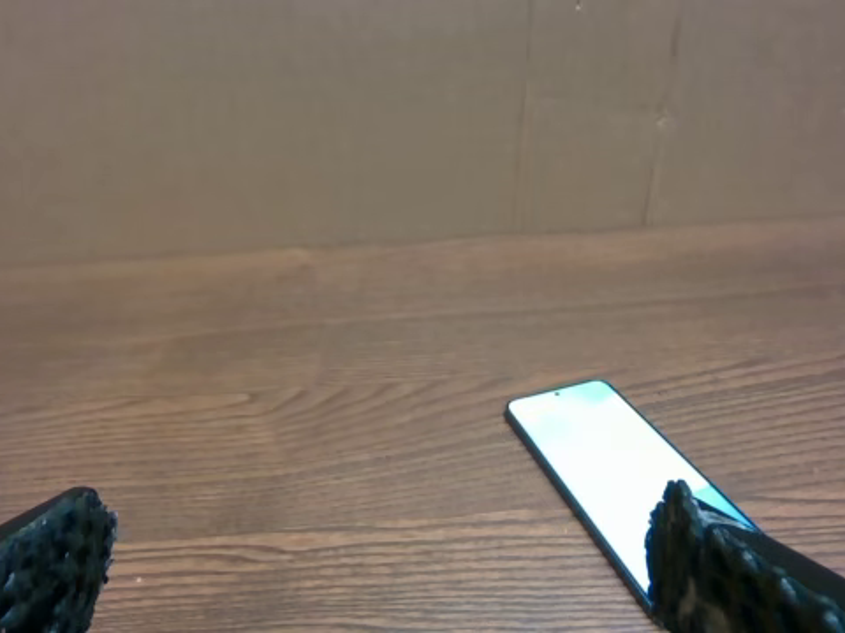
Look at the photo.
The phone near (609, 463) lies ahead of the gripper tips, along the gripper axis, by 0.18 m.
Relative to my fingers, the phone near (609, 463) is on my right.
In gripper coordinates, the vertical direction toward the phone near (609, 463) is down.
